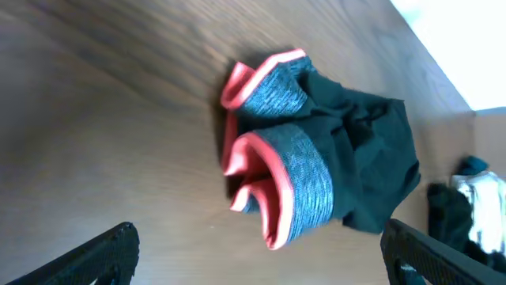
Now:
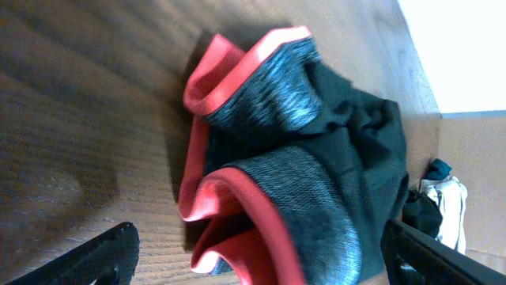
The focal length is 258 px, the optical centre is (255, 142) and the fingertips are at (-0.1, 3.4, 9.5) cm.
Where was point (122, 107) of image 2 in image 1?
[186, 109]
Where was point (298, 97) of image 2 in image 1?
[290, 94]
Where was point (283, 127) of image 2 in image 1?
[283, 113]
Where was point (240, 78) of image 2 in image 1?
[252, 86]
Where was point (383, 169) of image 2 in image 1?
[369, 145]
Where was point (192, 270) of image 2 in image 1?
[231, 208]
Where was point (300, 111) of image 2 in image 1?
[293, 102]
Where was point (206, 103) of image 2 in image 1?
[234, 102]
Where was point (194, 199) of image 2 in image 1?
[229, 157]
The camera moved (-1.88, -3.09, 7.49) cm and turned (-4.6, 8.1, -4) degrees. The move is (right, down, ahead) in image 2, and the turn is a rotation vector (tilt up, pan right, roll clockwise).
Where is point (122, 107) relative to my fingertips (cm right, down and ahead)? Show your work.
Same point in image 1: (186, 109)
Lens distortion: small
Corrected for the turn = (186, 109) rotated by (4.6, -8.1, 4) degrees = (147, 79)
Shift in y = 79 - 107 = -28 px
Pixels from centre = 79 - 142 = -63 px
Depth = (focal length * move down - pixels from centre * move ahead) / shift = (258 * (-3.09) - (-63) * 7.49) / (-28) = (-797.22 - (-471.87)) / (-28) = -325.35 / (-28) = 11.6 cm
Right of the camera = (x - centre x) * depth / focal length = (122 - 255) * 11.6 / 258 = -6.0 cm
Down from the camera = (y - centre y) * depth / focal length = (107 - 142) * 11.6 / 258 = -1.6 cm
From the fingertips = (right, down, depth) - fingertips = (-6.0, -1.6, 11.6) - (-0.1, 3.4, 9.5) = (-5.9, -5.0, 2.1) cm
Is that point where the fingertips would close? no
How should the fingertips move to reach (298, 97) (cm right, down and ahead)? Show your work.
Same point in image 1: (290, 94)
Lens distortion: small
Corrected for the turn = (290, 94) rotated by (4.6, -8.1, 4) degrees = (258, 74)
Shift in x = 258 - 298 = -40 px
Pixels from centre = 258 - 255 = 3 px
Depth = (focal length * move right - pixels from centre * move ahead) / shift = (258 * (-1.88) - 3 * 7.49) / (-40) = (-485.04 - 22.47) / (-40) = -507.51 / (-40) = 12.7 cm
Right of the camera = (x - centre x) * depth / focal length = (298 - 255) * 12.7 / 258 = 2.1 cm
Down from the camera = (y - centre y) * depth / focal length = (97 - 142) * 12.7 / 258 = -2.2 cm
From the fingertips = (right, down, depth) - fingertips = (2.1, -2.2, 12.7) - (-0.1, 3.4, 9.5) = (2.2, -5.6, 3.2) cm
Is that point where the fingertips would close? no
